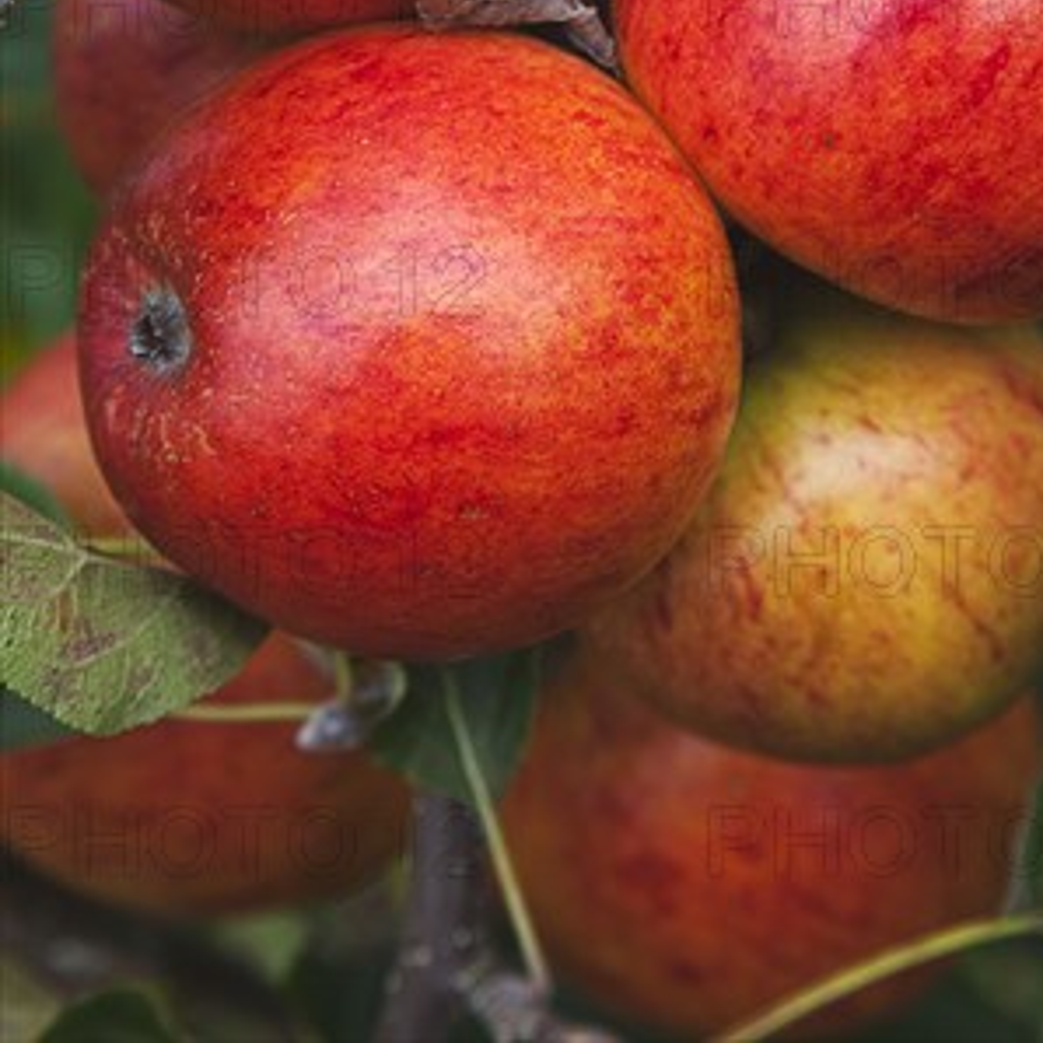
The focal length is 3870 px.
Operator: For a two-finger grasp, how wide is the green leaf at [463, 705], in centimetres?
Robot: 2.0 centimetres
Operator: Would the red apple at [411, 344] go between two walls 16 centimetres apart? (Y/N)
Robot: Y
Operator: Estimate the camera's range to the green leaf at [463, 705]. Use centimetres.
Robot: 45.2 centimetres
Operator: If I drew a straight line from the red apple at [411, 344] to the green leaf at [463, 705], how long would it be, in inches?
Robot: 3.0 inches
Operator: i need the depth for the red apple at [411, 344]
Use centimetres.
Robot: 39.1 centimetres
